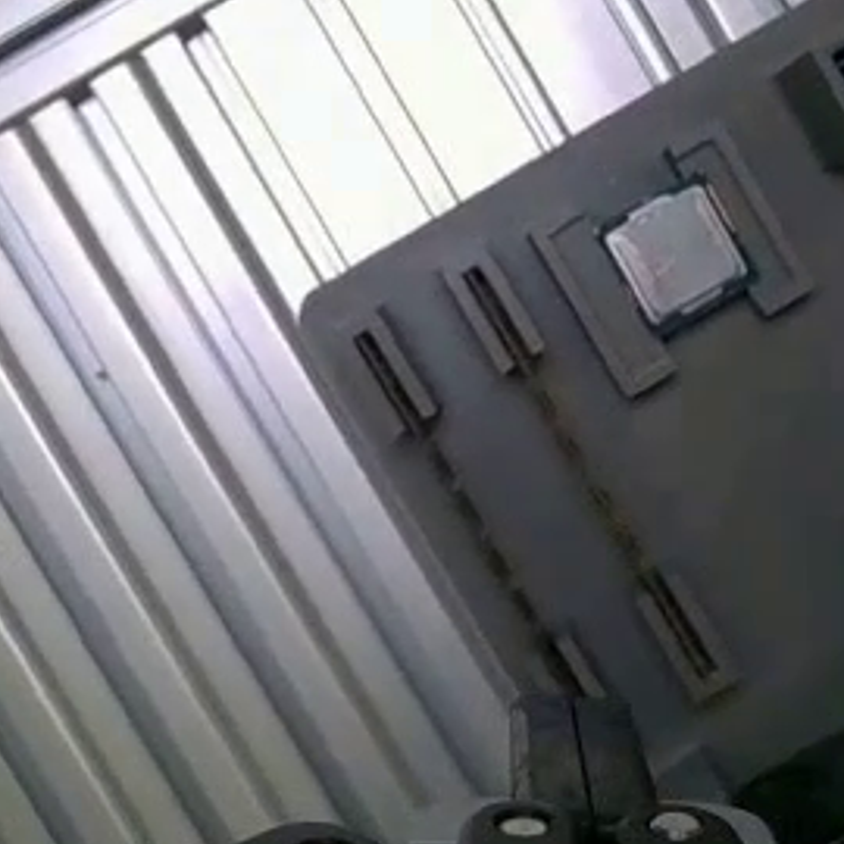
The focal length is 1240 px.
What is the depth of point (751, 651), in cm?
37.3
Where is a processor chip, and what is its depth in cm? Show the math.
Pixel: (679, 261)
Endpoints: (649, 200), (704, 310)
Size in the image = √((704 − 649)² + (310 − 200)²) = 123 px
Physical size ≈ 3.5 cm
Distance = focal length × physical size ÷ size in the image = 1240 × 3.5 ÷ 123 = 35.3 cm
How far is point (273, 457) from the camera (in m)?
0.38
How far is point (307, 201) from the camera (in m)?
0.38
